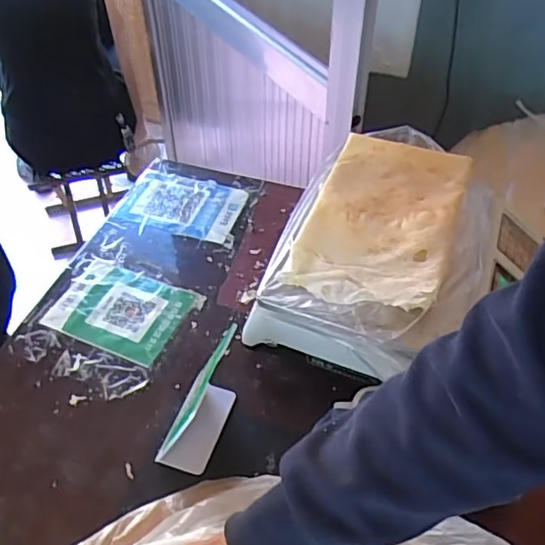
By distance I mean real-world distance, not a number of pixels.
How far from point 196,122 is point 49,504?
1.476 metres

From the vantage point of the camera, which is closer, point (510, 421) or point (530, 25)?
point (510, 421)

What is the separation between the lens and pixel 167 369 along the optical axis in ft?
2.401

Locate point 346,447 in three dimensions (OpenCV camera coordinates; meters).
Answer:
(0.051, 0.121, 0.397)

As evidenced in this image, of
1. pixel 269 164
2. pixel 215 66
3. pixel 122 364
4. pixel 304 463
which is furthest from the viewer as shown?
pixel 269 164

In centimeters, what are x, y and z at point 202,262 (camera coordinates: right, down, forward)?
(-10.5, -1.4, 85.9)

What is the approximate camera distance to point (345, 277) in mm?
652

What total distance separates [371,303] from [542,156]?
75.9 cm

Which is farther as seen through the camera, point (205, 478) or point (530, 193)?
point (530, 193)

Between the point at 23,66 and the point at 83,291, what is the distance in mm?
998

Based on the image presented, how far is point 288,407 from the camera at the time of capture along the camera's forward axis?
70.2 cm

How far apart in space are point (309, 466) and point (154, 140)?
1.757 meters

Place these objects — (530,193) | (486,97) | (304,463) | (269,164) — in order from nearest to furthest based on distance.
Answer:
1. (304,463)
2. (530,193)
3. (486,97)
4. (269,164)

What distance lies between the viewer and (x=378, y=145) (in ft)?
2.597

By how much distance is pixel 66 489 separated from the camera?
62.7cm

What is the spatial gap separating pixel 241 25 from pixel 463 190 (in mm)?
640

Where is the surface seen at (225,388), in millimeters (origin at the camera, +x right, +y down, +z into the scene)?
(-57, 142, 710)

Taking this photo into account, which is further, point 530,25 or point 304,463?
point 530,25

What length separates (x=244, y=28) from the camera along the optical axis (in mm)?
1143

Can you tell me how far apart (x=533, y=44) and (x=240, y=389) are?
3.557 feet

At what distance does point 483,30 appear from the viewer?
1282 mm

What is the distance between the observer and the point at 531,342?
33.4 centimetres

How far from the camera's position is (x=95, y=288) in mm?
816
